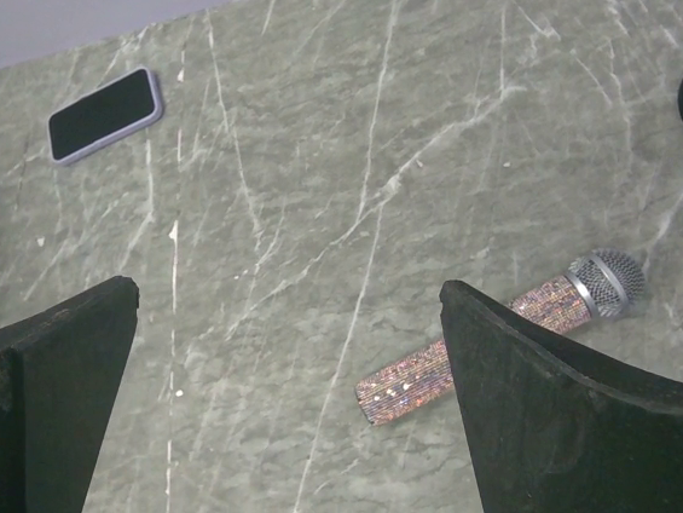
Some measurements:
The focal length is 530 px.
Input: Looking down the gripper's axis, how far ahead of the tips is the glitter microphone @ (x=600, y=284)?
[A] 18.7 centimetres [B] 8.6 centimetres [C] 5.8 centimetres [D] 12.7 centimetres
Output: D
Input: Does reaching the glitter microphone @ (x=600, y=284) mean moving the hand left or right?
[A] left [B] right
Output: B
